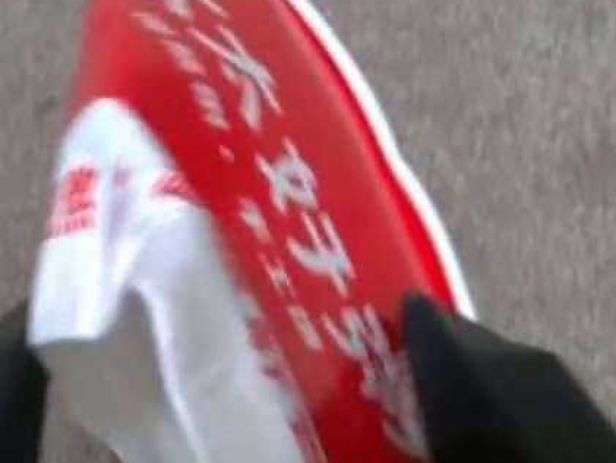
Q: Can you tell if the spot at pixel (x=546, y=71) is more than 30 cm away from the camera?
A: Nope
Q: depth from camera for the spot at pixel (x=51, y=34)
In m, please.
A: 0.181 m
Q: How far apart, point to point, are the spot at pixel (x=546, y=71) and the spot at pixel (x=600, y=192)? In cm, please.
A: 2.8 cm
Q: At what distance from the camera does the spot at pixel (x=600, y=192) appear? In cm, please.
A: 19.5 cm
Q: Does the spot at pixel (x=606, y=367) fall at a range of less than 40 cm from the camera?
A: Yep
